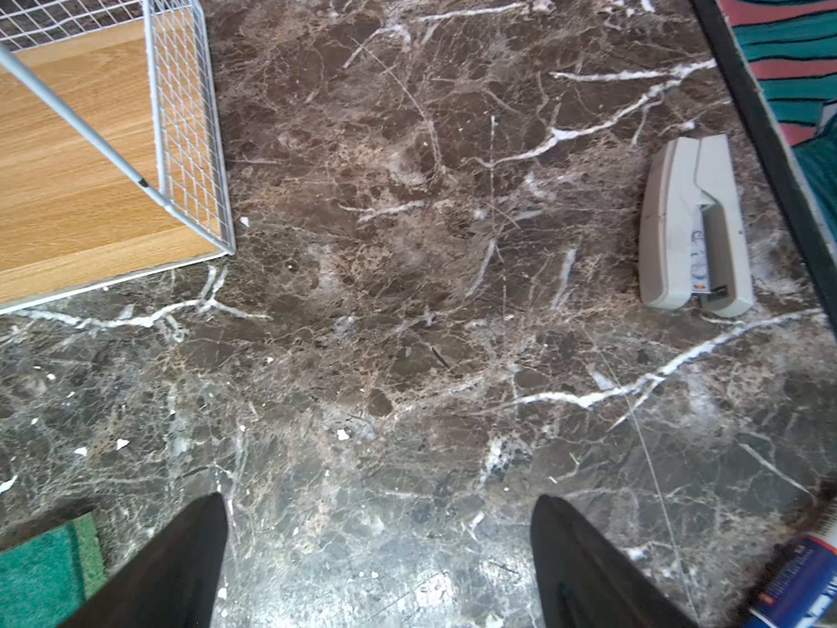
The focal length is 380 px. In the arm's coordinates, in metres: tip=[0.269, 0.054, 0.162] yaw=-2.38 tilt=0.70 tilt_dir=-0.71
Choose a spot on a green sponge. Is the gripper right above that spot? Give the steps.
Green sponge: at (22, 589)
Where the gripper would land: (395, 442)
Error right in the picture ≈ -0.222 m
Error up in the picture ≈ -0.080 m
Picture right, in the arm's axes = (cos(yaw), sin(yaw)) = (cos(-2.38), sin(-2.38)) = (-0.724, -0.690)
Picture up, in the arm's axes = (-sin(yaw), cos(yaw)) = (0.690, -0.724)
Move = error right × picture right + error up × picture up = -0.222 × (-0.724, -0.690) + (-0.080) × (0.690, -0.724) = (0.106, 0.211) m
Target = tip + move = (0.269, 0.054) + (0.106, 0.211) = (0.375, 0.265) m
Length of the move = √(0.106² + 0.211²) = 0.236 m
Lined up (within 0.02 m)? 0.236 ≥ 0.02, so no
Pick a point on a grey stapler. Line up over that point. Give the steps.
Grey stapler: at (692, 244)
Where the gripper would land: (395, 442)
Error right in the picture ≈ 0.183 m
Error up in the picture ≈ 0.113 m
Picture right, in the arm's axes = (cos(yaw), sin(yaw)) = (cos(-2.38), sin(-2.38)) = (-0.724, -0.690)
Picture up, in the arm's axes = (-sin(yaw), cos(yaw)) = (0.690, -0.724)
Move = error right × picture right + error up × picture up = 0.183 × (-0.724, -0.690) + 0.113 × (0.690, -0.724) = (-0.055, -0.208) m
Target = tip + move = (0.269, 0.054) + (-0.055, -0.208) = (0.214, -0.154) m
Length of the move = √((-0.055)² + (-0.208)²) = 0.215 m
Lined up to begin with (within 0.02 m)? 0.215 ≥ 0.02, so no
